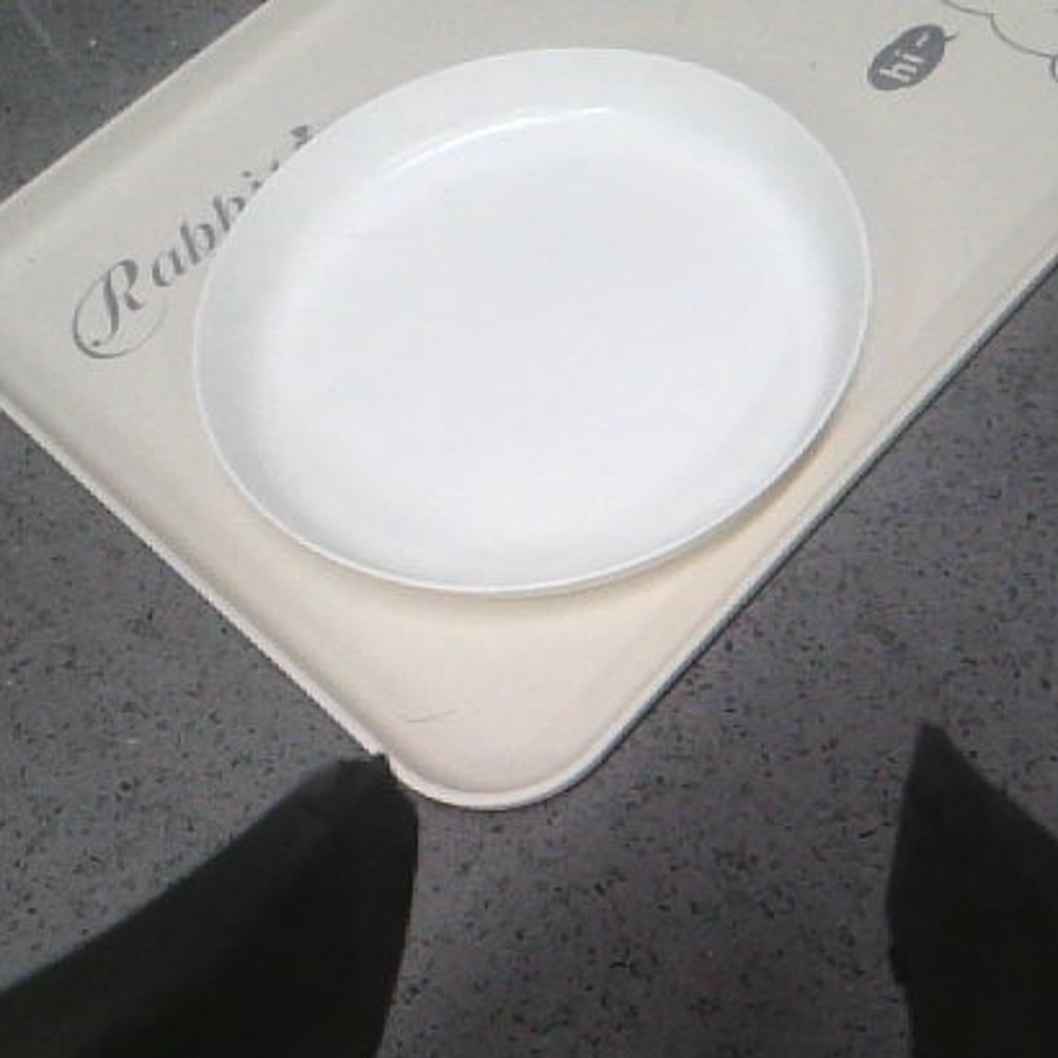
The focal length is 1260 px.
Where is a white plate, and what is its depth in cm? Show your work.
Position in the image: (538, 316)
Opposite edges: (199, 321), (865, 321)
Size in pixels = 865 − 199 = 666 px
Real size ≈ 18.4 cm
Depth = focal length × real size ÷ size in pixels = 1260 × 18.4 ÷ 666 = 34.8 cm
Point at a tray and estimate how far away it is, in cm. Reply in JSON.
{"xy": [987, 127], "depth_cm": 37.7}
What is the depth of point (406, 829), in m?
0.12
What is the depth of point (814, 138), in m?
0.36
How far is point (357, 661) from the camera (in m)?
0.32
